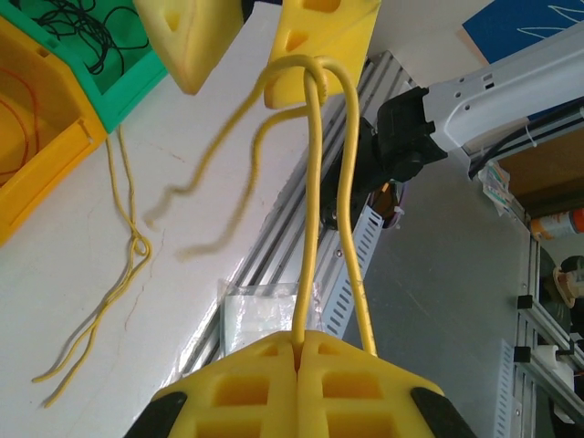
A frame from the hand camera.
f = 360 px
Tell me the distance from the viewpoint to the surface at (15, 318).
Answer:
0.260 m
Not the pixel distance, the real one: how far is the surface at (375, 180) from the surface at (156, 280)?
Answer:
0.289 m
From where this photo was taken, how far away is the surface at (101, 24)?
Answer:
0.350 m
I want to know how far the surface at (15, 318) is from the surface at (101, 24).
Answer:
0.281 m
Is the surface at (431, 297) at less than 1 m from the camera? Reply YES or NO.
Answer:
YES
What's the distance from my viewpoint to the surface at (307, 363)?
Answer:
0.073 m
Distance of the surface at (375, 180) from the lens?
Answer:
0.463 m
